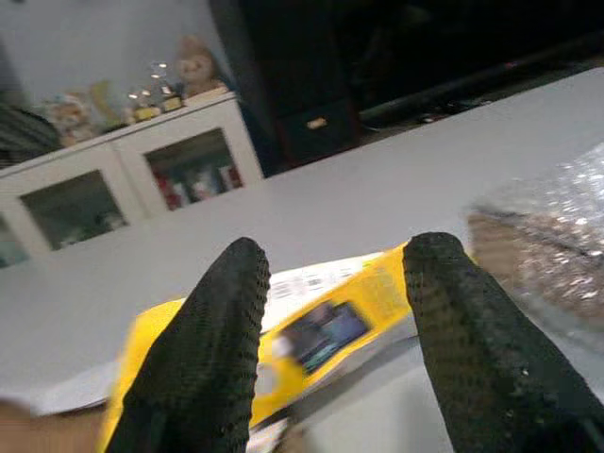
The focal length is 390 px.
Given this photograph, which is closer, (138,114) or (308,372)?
(308,372)

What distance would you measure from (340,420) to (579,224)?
0.518 feet

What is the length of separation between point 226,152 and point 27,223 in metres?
0.586

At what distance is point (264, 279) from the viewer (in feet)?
0.314

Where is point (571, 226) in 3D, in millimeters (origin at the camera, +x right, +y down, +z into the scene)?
(136, 0, 195)

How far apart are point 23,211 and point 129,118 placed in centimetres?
43.0

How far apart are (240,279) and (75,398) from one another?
0.844 ft

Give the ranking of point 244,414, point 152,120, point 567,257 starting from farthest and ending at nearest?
point 152,120
point 567,257
point 244,414

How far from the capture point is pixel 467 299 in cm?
6.9

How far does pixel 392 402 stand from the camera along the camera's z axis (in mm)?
199

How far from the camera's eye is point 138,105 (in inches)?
50.45

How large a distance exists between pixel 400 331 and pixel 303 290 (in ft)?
0.231

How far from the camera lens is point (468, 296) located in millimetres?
70

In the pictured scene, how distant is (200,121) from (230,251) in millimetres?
1053

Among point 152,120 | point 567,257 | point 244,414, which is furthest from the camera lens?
point 152,120

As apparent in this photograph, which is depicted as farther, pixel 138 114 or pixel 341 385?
pixel 138 114

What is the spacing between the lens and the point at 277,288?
270 mm

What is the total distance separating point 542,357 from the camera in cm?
6.0

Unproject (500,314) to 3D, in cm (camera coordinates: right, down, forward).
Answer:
(3.3, 1.5, 6.5)

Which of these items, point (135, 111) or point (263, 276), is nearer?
point (263, 276)

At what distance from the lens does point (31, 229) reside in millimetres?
1082

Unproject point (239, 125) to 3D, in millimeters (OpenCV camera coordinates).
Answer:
(-186, -280, 1088)

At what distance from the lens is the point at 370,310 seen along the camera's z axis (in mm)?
209
